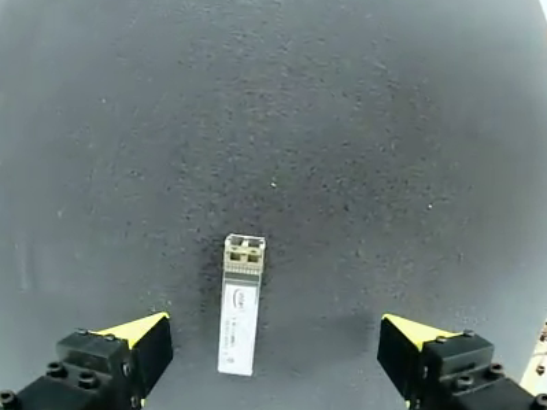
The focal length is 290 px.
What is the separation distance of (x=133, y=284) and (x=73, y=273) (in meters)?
0.03

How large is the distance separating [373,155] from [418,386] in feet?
0.28

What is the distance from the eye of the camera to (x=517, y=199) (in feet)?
0.37

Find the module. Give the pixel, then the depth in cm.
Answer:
(240,322), 9.9 cm

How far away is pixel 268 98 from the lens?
0.11 meters

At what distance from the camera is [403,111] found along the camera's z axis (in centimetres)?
11.0

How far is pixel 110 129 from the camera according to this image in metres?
0.11

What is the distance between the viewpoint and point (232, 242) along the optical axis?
101mm

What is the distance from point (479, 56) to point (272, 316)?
168 millimetres

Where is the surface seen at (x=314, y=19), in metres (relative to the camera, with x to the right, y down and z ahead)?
(0.018, -0.083, 0.110)

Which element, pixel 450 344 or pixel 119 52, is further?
pixel 119 52

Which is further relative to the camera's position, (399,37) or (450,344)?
(399,37)

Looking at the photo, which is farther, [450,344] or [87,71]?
[87,71]

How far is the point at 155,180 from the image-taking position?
0.351 feet

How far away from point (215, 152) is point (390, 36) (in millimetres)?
97

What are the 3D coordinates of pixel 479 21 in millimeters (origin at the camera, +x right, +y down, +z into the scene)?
(122, -111, 113)

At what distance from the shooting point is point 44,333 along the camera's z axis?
103 mm

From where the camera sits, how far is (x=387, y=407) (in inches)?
4.24
